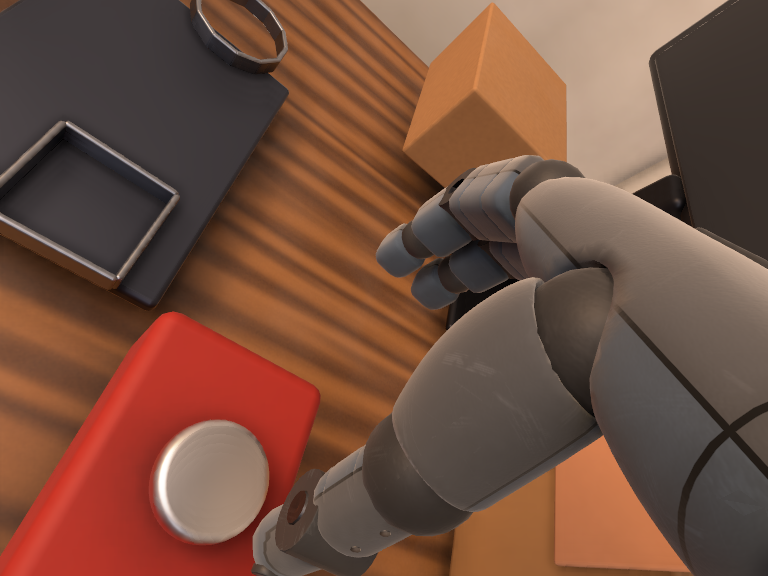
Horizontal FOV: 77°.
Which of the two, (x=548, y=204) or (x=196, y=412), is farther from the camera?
(x=196, y=412)

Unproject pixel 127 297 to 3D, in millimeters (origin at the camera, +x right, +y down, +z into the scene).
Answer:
(-136, 5, 257)

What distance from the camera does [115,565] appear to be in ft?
0.559

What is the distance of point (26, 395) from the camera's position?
0.237 meters

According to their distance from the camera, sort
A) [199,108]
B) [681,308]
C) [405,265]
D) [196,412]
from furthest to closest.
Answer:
1. [199,108]
2. [196,412]
3. [405,265]
4. [681,308]

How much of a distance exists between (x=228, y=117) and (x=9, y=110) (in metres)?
0.126

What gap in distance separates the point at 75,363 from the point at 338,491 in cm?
22.2

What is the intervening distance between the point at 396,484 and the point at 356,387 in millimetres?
284

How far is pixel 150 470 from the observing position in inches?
7.40

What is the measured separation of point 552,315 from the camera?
2.77 inches

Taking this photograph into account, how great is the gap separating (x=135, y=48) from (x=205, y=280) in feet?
0.509

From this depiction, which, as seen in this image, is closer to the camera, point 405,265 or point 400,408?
point 400,408

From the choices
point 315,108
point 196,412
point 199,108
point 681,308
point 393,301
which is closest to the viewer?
point 681,308

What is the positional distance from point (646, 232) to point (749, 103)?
0.406 meters

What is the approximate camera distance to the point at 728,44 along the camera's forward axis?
42.4 cm

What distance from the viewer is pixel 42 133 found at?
0.256 m

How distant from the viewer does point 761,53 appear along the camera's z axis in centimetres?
38.9

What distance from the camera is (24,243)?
0.749ft

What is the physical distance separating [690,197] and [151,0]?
16.31 inches

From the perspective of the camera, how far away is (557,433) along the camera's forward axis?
0.070 meters

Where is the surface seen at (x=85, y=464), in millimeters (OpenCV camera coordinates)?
(-109, 64, 176)

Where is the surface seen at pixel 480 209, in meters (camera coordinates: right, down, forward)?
(0.026, -0.021, 0.129)

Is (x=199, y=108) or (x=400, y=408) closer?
(x=400, y=408)
